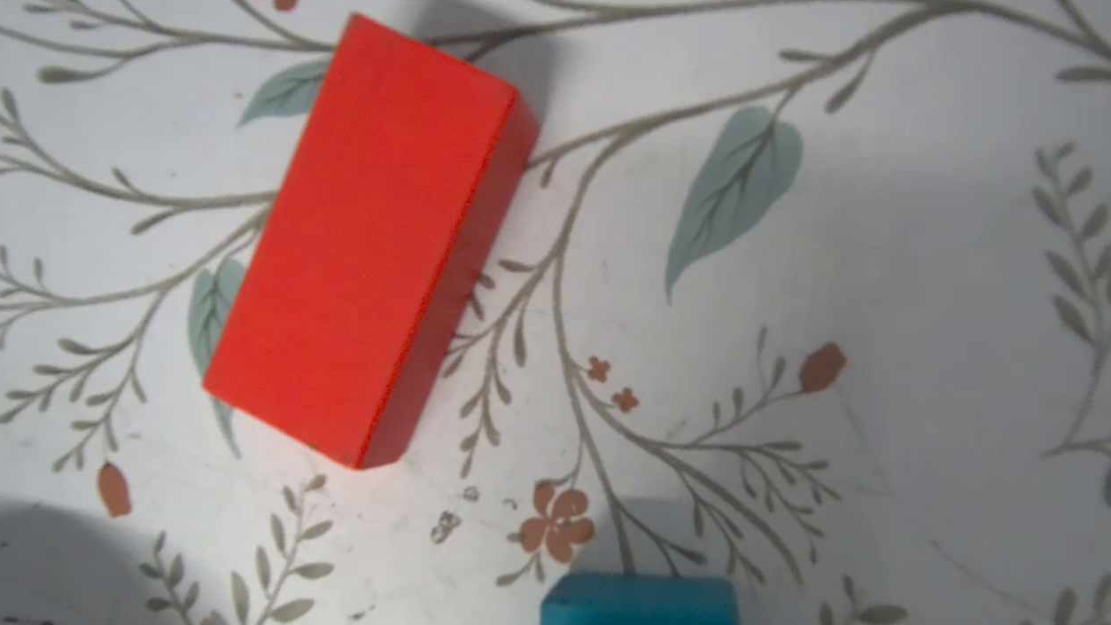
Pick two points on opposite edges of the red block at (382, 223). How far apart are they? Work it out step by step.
Real span ~ 5.9 cm
Edges: (291, 437), (453, 57)
Span in pixels = sqrt((453 - 291)**2 + (437 - 57)**2) = 413 px
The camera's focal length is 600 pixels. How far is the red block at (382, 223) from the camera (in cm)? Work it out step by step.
Depth = focal length * real span / span in pixels = 600 * 5.9 / 413 = 8.6 cm
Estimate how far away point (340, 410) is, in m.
0.091
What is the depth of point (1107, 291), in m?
0.093
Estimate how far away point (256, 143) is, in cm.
10.9
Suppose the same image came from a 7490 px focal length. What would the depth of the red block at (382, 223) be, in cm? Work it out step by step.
Depth = focal length * real span / span in pixels = 7490 * 5.9 / 413 = 107.0 cm
